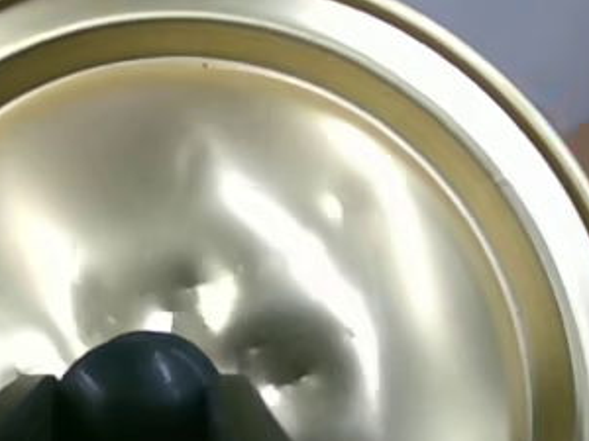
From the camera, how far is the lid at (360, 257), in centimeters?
15.1 centimeters or so.
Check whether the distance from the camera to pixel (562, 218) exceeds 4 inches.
Yep.
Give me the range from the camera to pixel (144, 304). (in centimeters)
It's 14.9 centimeters away.
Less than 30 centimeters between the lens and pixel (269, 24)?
Yep.
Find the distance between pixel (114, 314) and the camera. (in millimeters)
149 millimeters.
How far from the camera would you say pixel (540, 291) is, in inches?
It's about 5.8 inches away.
